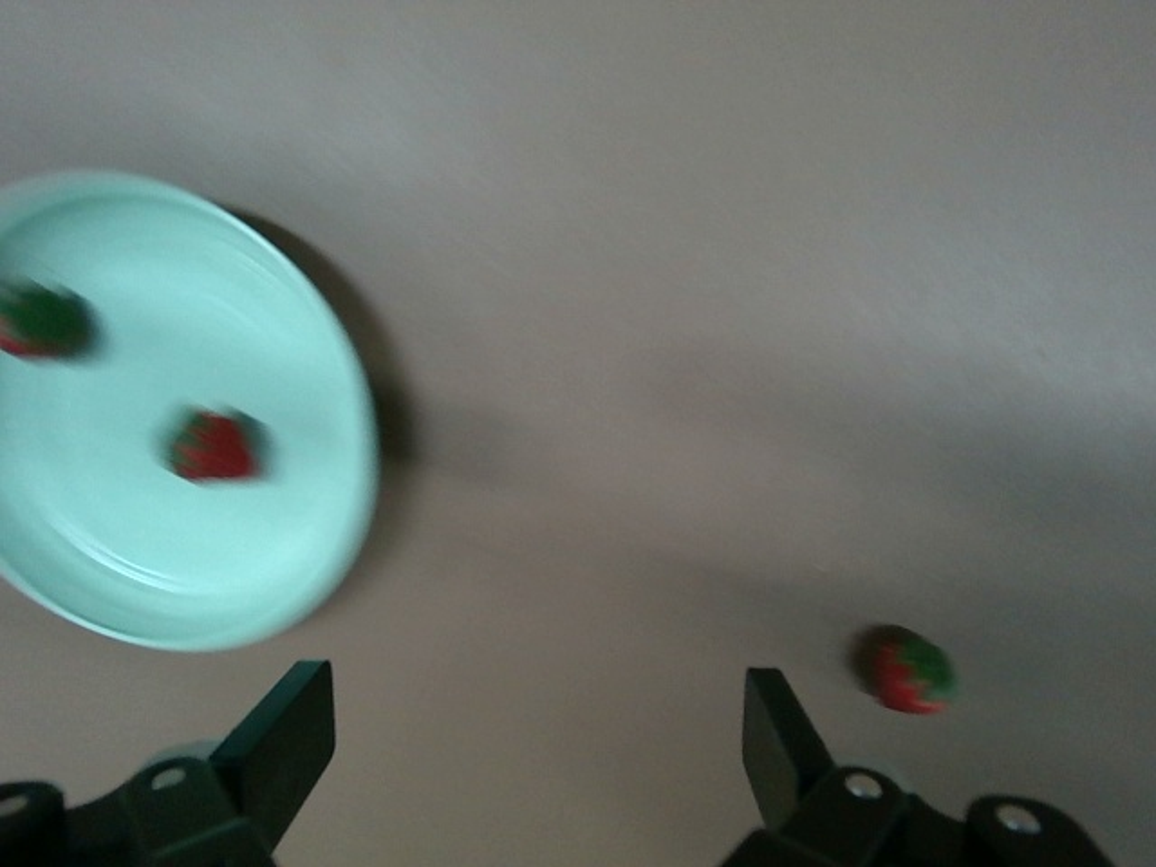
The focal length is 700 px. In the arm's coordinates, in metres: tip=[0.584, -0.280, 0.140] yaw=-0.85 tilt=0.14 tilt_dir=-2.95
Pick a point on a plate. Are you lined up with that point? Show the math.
Plate: at (154, 559)
Spot straight below the gripper: (583, 515)
Gap right in the picture ~ -0.198 m
Gap up in the picture ~ -0.022 m
Picture right, in the arm's axes = (cos(yaw), sin(yaw)) = (cos(-0.85), sin(-0.85)) = (0.660, -0.751)
Picture up, in the arm's axes = (-sin(yaw), cos(yaw)) = (0.751, 0.660)
Move = gap right * picture right + gap up * picture up = -0.198 * (0.660, -0.751) + (-0.022) * (0.751, 0.660) = (-0.147, 0.134) m
New position = tip + move = (0.584, -0.280) + (-0.147, 0.134) = (0.437, -0.146) m
Length of the move = sqrt((-0.147)**2 + 0.134**2) = 0.199 m
Lined up (within 0.02 m)? 0.199 >= 0.02, so no
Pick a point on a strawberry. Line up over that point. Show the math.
Strawberry: at (210, 447)
Spot straight below the gripper: (583, 515)
Gap right in the picture ~ -0.150 m
Gap up in the picture ~ 0.036 m
Picture right, in the arm's axes = (cos(yaw), sin(yaw)) = (cos(-0.85), sin(-0.85)) = (0.660, -0.751)
Picture up, in the arm's axes = (-sin(yaw), cos(yaw)) = (0.751, 0.660)
Move = gap right * picture right + gap up * picture up = -0.150 * (0.660, -0.751) + 0.036 * (0.751, 0.660) = (-0.072, 0.136) m
New position = tip + move = (0.584, -0.280) + (-0.072, 0.136) = (0.512, -0.144) m
Length of the move = sqrt((-0.072)**2 + 0.136**2) = 0.154 m
Lined up to begin with (within 0.02 m)? 0.154 >= 0.02, so no
